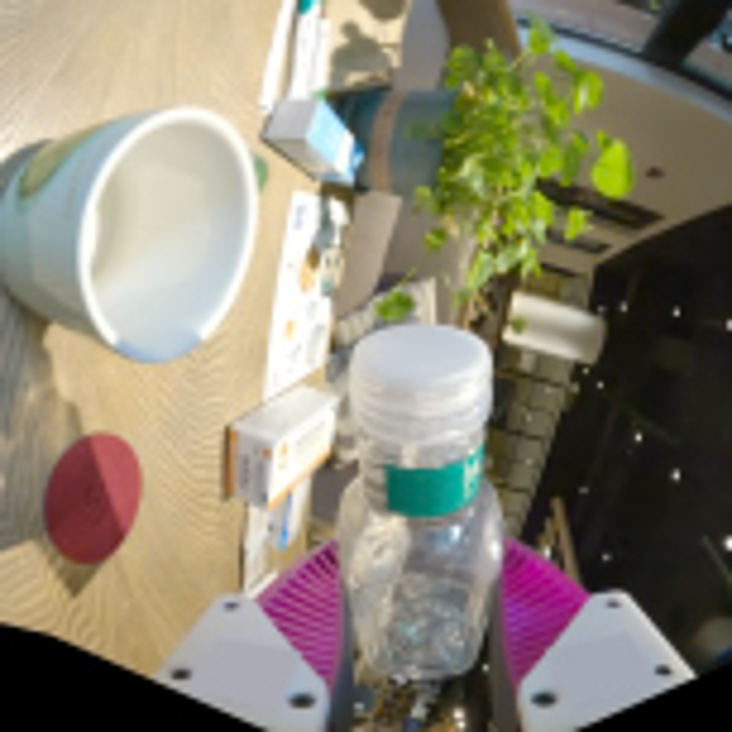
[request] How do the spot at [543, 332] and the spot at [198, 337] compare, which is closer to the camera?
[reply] spot at [198, 337]
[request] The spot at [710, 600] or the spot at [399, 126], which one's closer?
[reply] spot at [399, 126]
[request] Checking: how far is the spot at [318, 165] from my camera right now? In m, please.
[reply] 0.33
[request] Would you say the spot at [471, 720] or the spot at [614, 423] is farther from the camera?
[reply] spot at [614, 423]
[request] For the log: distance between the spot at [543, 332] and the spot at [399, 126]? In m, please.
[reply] 4.98
